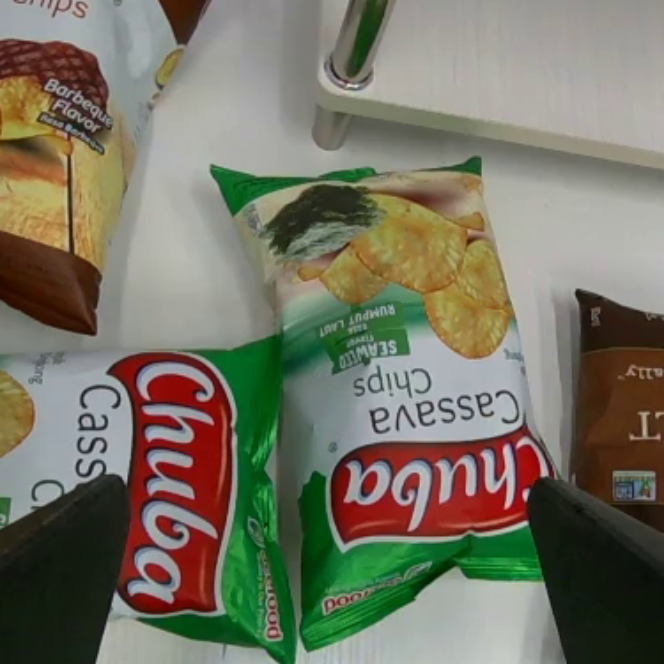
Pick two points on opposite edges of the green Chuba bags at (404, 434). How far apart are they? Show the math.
Real span ≈ 23.6 cm
Edge pixels: (353, 170), (433, 580)
Span in the image = √((433 − 353)² + (580 − 170)²) = 418 px
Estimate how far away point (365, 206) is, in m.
0.381
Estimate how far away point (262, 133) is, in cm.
47.2
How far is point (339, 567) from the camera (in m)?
0.345
